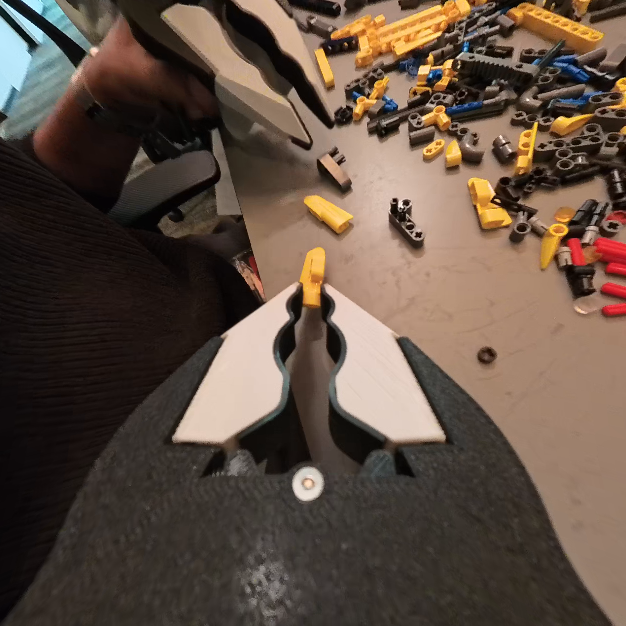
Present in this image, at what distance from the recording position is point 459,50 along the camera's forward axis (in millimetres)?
208

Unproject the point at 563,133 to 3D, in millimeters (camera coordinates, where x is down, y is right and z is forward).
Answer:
(-106, 148, 159)

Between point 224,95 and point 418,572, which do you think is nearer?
point 418,572

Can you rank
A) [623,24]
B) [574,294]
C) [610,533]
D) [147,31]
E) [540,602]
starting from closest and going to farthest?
[540,602] → [610,533] → [574,294] → [147,31] → [623,24]

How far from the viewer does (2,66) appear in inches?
116.84

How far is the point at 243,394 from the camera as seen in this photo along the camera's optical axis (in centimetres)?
7.5

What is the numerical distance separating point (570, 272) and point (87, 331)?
0.920ft

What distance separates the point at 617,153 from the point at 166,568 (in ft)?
0.821

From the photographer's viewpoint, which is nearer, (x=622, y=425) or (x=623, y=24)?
(x=622, y=425)

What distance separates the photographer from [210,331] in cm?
22.3

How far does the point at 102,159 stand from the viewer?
0.264 meters

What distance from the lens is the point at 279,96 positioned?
16.8 centimetres

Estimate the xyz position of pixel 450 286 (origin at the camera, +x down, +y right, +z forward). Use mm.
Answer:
(-15, 75, 148)

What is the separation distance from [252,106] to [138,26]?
6.9 centimetres

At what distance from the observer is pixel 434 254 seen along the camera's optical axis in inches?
6.19

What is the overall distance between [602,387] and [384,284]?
0.342 feet

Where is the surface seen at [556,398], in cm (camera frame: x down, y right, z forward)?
(3.7, 10.5, 11.7)

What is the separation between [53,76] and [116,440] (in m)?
4.691

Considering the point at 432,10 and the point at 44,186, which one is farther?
the point at 432,10

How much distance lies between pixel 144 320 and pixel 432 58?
11.78 inches

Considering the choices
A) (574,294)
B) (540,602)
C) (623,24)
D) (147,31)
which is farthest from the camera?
(623,24)

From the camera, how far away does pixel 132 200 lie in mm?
373

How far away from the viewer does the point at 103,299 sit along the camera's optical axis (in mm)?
196
